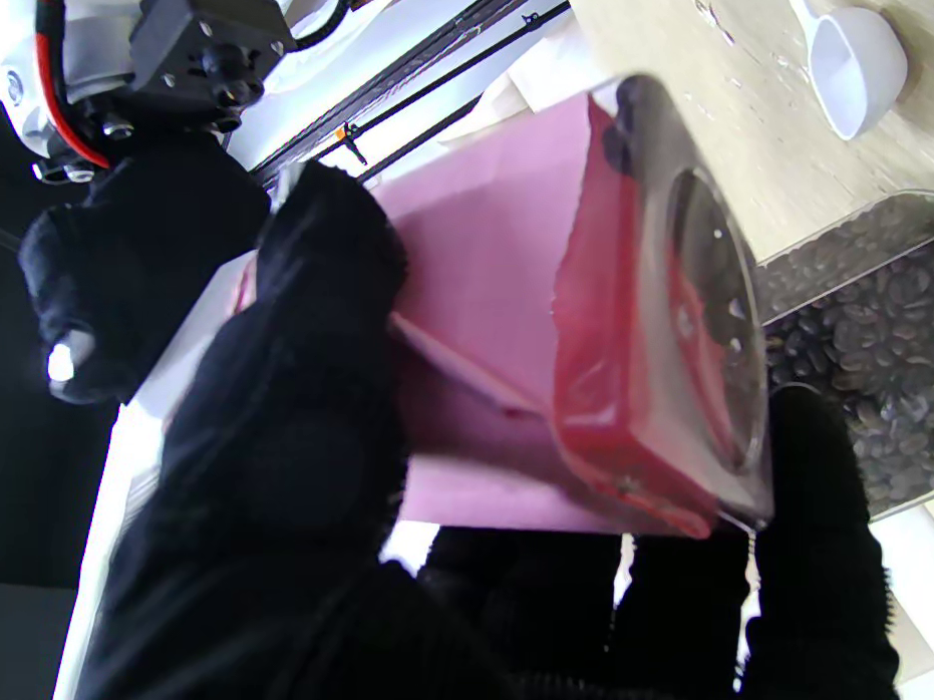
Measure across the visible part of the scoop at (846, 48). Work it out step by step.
True size ≈ 3.5 cm
Endpoints: (809, 60), (895, 34)
Apparent size = √((895 − 809)² + (60 − 34)²) = 90 px
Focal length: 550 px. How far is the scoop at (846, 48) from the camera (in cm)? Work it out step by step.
Depth = focal length × true size / apparent size = 550 × 3.5 / 90 = 21.4 cm
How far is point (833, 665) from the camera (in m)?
0.096
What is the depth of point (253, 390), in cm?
5.8
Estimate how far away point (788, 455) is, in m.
0.107
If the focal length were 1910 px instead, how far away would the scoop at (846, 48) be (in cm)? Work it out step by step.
Depth = focal length × true size / apparent size = 1910 × 3.5 / 90 = 74.3 cm
